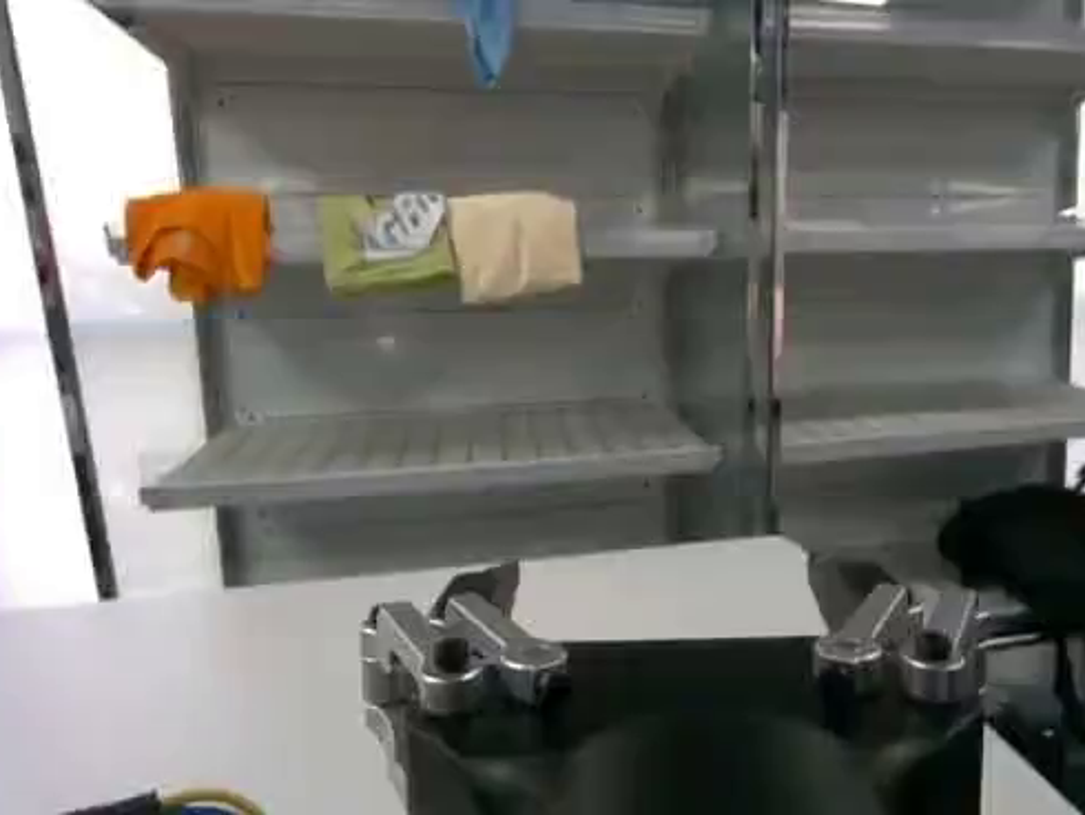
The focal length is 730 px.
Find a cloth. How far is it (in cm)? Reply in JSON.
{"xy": [195, 231], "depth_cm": 100.3}
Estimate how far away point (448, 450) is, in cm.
123.7
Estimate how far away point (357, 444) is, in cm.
126.5
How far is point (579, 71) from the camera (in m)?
1.358
